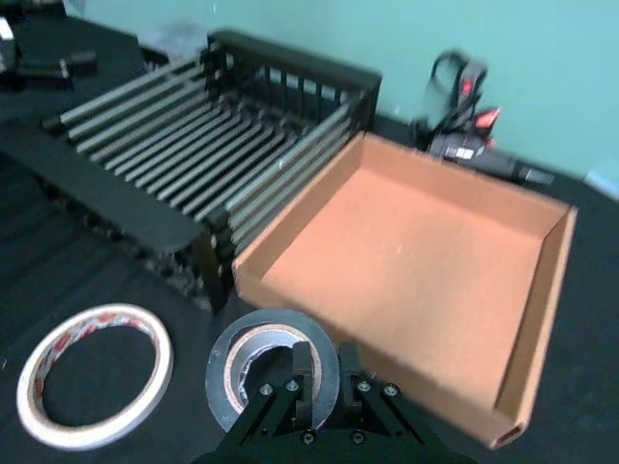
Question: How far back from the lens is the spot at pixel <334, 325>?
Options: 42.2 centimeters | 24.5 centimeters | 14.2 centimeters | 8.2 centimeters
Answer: 24.5 centimeters

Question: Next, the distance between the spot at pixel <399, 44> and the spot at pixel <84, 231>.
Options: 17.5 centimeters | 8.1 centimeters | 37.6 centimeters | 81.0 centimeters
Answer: 37.6 centimeters

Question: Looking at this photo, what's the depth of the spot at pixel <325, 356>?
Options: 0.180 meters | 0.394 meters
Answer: 0.180 meters

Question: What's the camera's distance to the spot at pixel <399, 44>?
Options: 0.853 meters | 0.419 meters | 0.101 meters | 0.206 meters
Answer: 0.419 meters

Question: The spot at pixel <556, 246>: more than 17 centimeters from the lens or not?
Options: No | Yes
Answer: Yes

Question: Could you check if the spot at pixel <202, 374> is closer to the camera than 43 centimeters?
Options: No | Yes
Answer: Yes

